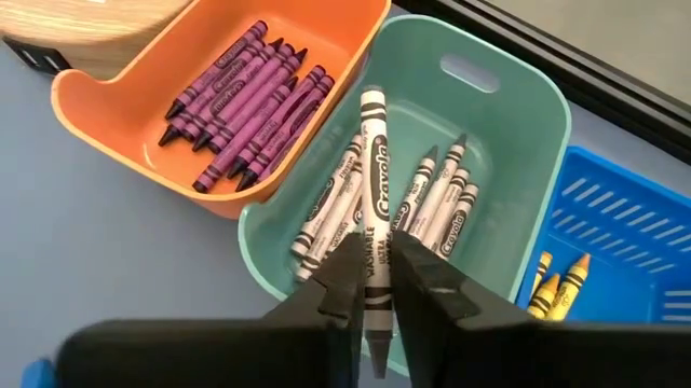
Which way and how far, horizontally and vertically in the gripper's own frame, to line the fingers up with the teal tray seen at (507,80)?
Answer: Shift 7.5 centimeters right and 4.7 centimeters up.
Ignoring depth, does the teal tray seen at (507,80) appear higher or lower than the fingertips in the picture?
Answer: The teal tray seen at (507,80) is higher in the picture.
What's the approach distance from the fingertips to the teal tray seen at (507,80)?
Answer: It's 9.4 centimeters.
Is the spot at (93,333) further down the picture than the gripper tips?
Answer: Yes.
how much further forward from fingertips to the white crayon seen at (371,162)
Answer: The white crayon seen at (371,162): 1.1 centimeters.
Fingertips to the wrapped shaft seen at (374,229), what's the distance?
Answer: 1.0 centimeters.
